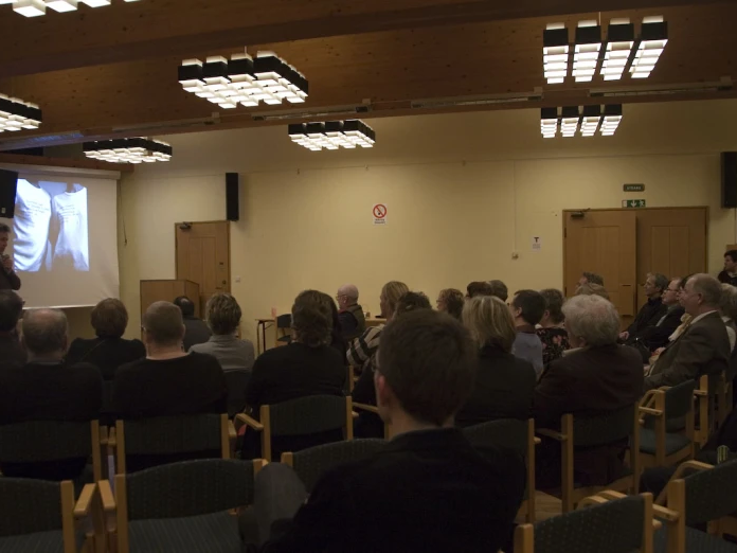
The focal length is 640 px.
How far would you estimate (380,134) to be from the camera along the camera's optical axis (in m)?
9.94

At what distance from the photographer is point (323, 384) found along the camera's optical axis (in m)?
3.21

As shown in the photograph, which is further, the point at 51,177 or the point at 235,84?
the point at 51,177

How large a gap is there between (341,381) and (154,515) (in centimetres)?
149

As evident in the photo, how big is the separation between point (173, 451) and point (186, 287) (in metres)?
7.72

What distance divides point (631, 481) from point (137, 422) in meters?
2.35

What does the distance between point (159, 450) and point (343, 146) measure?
23.1ft

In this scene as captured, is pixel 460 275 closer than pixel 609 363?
No

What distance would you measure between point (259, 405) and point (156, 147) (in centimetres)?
717

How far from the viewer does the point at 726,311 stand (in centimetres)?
450

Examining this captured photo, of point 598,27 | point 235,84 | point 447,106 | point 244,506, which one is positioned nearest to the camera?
point 244,506

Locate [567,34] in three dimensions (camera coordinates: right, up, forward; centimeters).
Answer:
(149, 181, 481)

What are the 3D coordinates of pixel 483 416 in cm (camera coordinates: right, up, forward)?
(51, -63, 285)

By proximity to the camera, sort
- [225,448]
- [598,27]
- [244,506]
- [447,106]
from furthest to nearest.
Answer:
[447,106] → [598,27] → [225,448] → [244,506]

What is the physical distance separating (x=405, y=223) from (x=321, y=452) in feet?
26.1

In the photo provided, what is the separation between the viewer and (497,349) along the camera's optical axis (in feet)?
9.65

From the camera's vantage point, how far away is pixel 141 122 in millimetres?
7596

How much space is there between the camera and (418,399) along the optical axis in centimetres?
132

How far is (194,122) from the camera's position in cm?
770

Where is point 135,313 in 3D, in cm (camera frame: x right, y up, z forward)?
(-406, -63, 1098)

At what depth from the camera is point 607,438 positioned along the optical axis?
300 centimetres

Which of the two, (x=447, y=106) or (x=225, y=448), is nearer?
(x=225, y=448)

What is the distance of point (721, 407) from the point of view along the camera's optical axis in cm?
415
